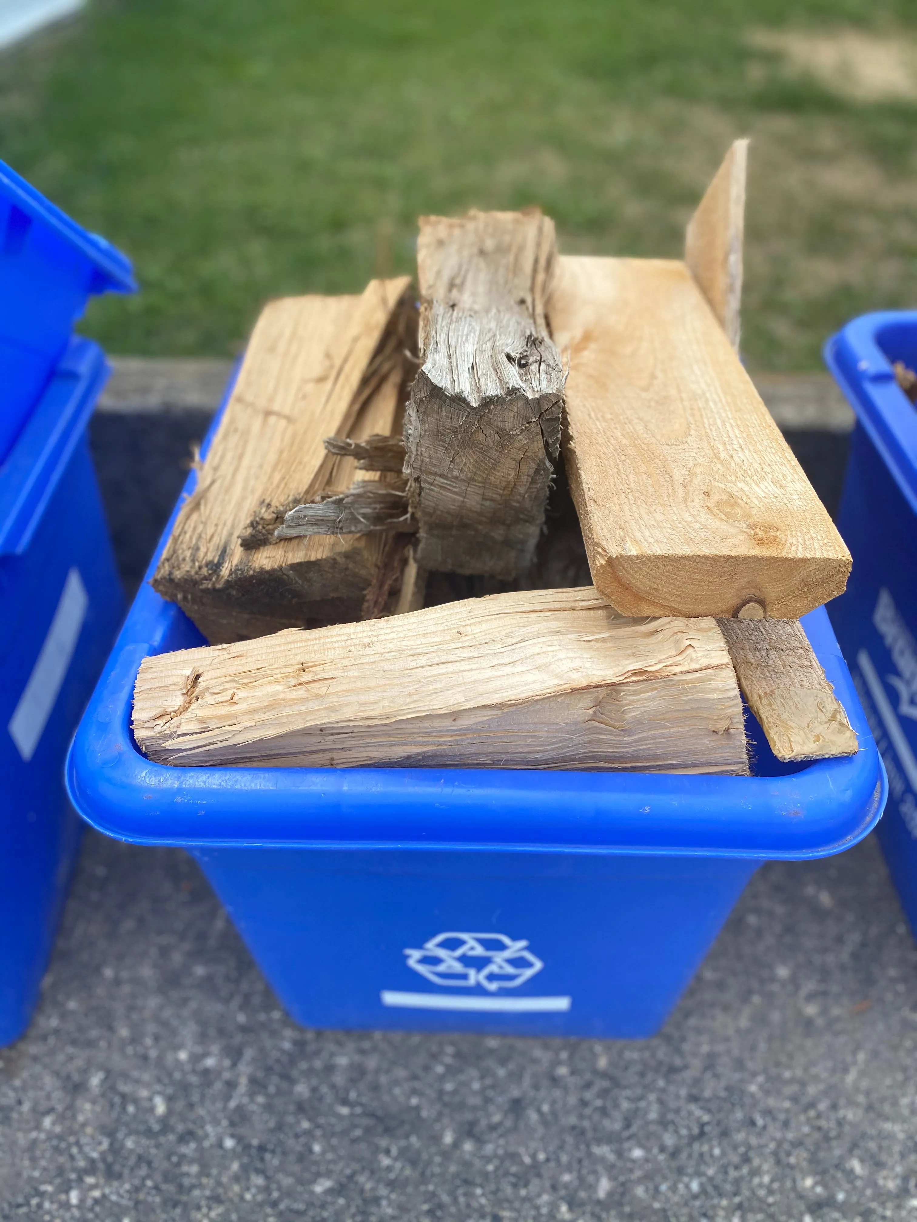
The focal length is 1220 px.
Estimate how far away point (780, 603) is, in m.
0.66
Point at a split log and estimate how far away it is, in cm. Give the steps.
Position in the image: (455, 694)
Endpoints: (137, 699), (734, 684)
Span in the image = √((734 − 137)² + (699 − 684)²) = 597 px
True span ≈ 32.4 cm
Depth = focal length × true span ÷ span in the image = 1220 × 32.4 ÷ 597 = 66.2 cm
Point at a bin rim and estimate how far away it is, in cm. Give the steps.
Position in the image: (457, 796)
Endpoints: (72, 759), (879, 814)
Span in the image = √((879 − 72)² + (814 − 759)²) = 809 px
True span ≈ 43.3 cm
Depth = focal length × true span ÷ span in the image = 1220 × 43.3 ÷ 809 = 65.3 cm
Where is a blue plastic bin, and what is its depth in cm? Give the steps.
Position in the image: (471, 864)
Endpoints: (73, 803), (856, 840)
Span in the image = √((856 − 73)² + (840 − 803)²) = 784 px
True span ≈ 46.3 cm
Depth = focal length × true span ÷ span in the image = 1220 × 46.3 ÷ 784 = 72.0 cm
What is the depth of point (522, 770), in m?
0.66
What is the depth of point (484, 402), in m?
0.64
